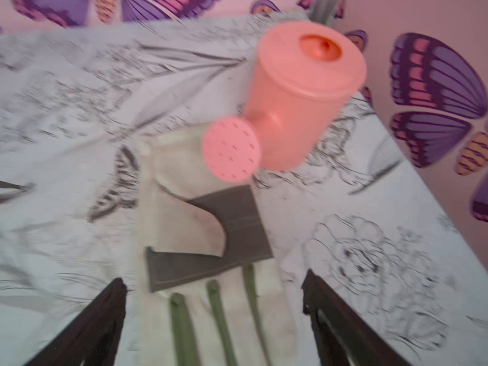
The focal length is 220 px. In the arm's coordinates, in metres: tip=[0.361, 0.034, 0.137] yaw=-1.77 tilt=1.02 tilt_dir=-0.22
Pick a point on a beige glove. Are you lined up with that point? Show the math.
Beige glove: pixel (185, 217)
Where the gripper would land if lowered vertically: (207, 300)
Error right in the image ≈ -0.023 m
Error up in the image ≈ 0.070 m
Image right, in the arm's axes = (cos(yaw), sin(yaw)) = (cos(-1.77), sin(-1.77)) = (-0.198, -0.980)
Image up, in the arm's axes = (-sin(yaw), cos(yaw)) = (0.980, -0.198)
Move = error right · image right + error up · image up = -0.023 · (-0.198, -0.980) + 0.070 · (0.980, -0.198) = (0.073, 0.009) m
New position = tip + move = (0.361, 0.034) + (0.073, 0.009) = (0.434, 0.043) m
Distance to move = √(0.073² + 0.009²) = 0.074 m
Lined up (within 0.02 m)? 0.074 ≥ 0.02, so no
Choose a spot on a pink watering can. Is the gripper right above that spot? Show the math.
Pink watering can: pixel (298, 91)
Where the gripper would land if lowered vertically: (207, 300)
Error right in the image ≈ 0.068 m
Error up in the image ≈ 0.130 m
Image right, in the arm's axes = (cos(yaw), sin(yaw)) = (cos(-1.77), sin(-1.77)) = (-0.198, -0.980)
Image up, in the arm's axes = (-sin(yaw), cos(yaw)) = (0.980, -0.198)
Move = error right · image right + error up · image up = 0.068 · (-0.198, -0.980) + 0.130 · (0.980, -0.198) = (0.114, -0.092) m
New position = tip + move = (0.361, 0.034) + (0.114, -0.092) = (0.475, -0.058) m
Distance to move = √(0.114² + (-0.092)²) = 0.146 m
Lined up (within 0.02 m)? 0.146 ≥ 0.02, so no
